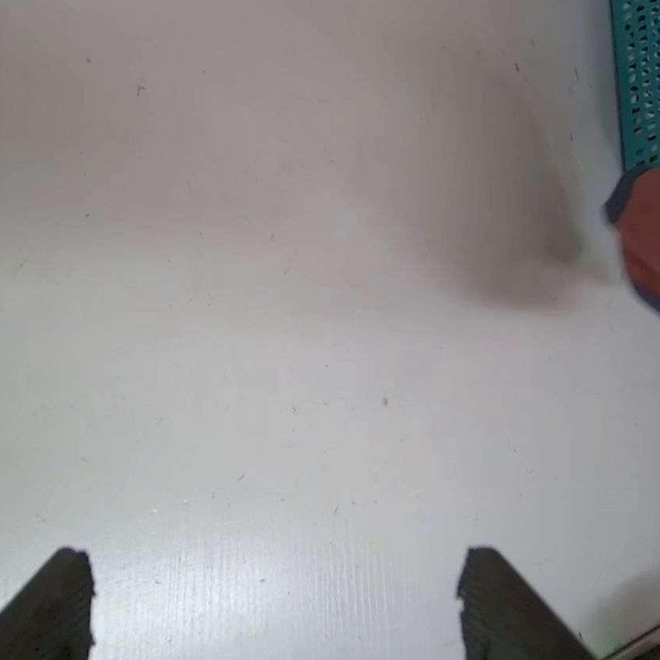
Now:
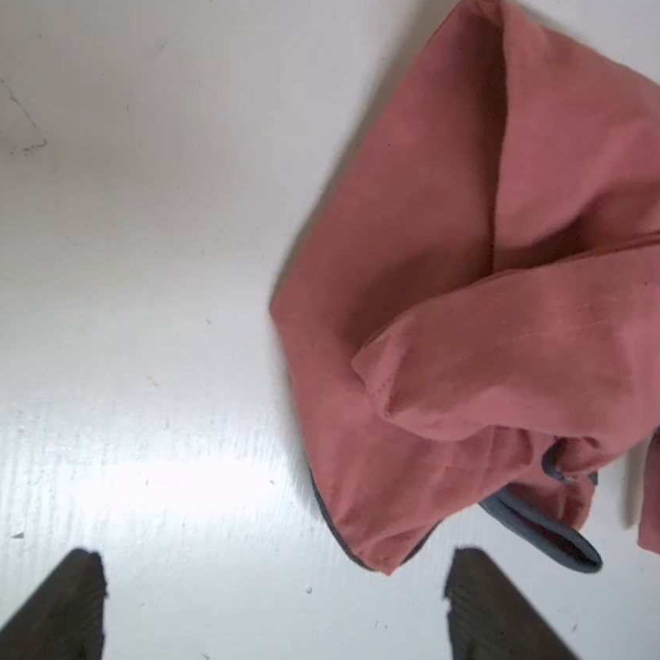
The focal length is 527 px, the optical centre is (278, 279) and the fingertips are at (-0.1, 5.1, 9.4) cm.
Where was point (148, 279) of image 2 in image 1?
[30, 436]
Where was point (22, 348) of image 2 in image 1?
out of view
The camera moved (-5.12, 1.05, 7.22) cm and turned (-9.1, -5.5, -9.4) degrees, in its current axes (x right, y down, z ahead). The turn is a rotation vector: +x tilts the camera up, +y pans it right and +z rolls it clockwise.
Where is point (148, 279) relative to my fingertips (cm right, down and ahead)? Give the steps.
Same point in image 1: (30, 436)
Lens distortion: small
Without the rotation = (30, 436) rotated by (9.1, 5.5, 9.4) degrees = (81, 309)
Shift in x = 81 - 148 = -67 px
Pixels from centre = 81 - 278 = -197 px
Depth = (focal length · move right - pixels from centre · move ahead) / shift = (527 · (-5.12) - (-197) · 7.22) / (-67) = (-2698.24 - (-1422.34)) / (-67) = -1275.9 / (-67) = 19.0 cm
Right of the camera = (x - centre x) · depth / focal length = (148 - 278) · 19.0 / 527 = -4.7 cm
Down from the camera = (y - centre y) · depth / focal length = (279 - 279) · 19.0 / 527 = 0.0 cm
From the fingertips = (right, down, depth) - fingertips = (-4.7, 0.0, 19.0) - (-0.1, 5.1, 9.4) = (-4.6, -5.1, 9.6) cm
If I closed now, would that point be between the fingertips? no
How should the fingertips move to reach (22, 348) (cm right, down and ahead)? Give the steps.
Same point in image 1: out of view, so can't triangulate
Estimated depth ≈ 17.5 cm
Right of the camera ≈ -8.5 cm
Down from the camera ≈ 2.1 cm
From the fingertips = (right, down, depth) - fingertips = (-8.5, 2.1, 17.5) - (-0.1, 5.1, 9.4) = (-8.4, -3.0, 8.1) cm
If I closed now, would that point be between the fingertips? no
